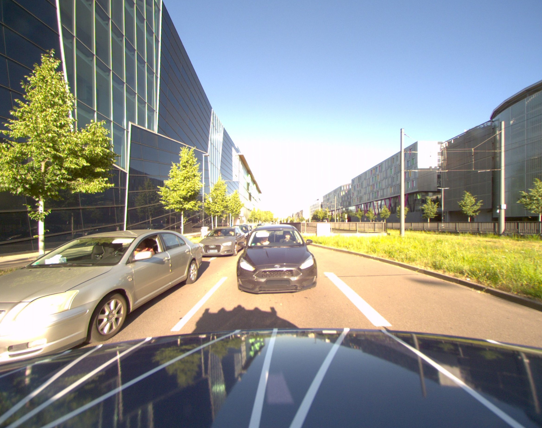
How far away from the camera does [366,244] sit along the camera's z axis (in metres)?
12.1

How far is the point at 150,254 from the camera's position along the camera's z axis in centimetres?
446

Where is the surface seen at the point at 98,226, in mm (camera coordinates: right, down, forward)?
(-11435, 851, 14300)

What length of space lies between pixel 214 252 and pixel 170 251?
4.51m

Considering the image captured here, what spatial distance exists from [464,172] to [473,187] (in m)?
6.28

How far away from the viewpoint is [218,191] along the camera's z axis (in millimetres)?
27142

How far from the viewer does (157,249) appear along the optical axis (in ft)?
16.9

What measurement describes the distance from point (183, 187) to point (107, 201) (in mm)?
5118

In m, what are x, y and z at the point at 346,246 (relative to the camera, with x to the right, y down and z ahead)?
(4.32, 1.89, 11.81)

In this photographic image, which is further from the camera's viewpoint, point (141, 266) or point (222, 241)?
point (222, 241)

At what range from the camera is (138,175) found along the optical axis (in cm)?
1843

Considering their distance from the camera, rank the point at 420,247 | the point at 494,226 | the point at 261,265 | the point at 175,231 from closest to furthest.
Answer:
the point at 261,265, the point at 420,247, the point at 494,226, the point at 175,231

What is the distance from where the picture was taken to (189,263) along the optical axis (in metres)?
5.38

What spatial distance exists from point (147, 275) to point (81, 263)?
4.89 ft

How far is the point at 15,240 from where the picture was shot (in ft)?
32.2

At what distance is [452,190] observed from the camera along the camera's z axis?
53708mm

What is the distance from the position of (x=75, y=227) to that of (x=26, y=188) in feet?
25.8

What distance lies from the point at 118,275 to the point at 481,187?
6546 cm

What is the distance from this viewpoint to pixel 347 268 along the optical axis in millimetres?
7245

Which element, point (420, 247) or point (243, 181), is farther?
point (243, 181)

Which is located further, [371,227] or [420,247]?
[371,227]

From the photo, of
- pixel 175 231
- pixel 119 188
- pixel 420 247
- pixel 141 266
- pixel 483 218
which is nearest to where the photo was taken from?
pixel 141 266

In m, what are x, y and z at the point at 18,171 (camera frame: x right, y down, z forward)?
(-7.07, -1.18, 6.14)
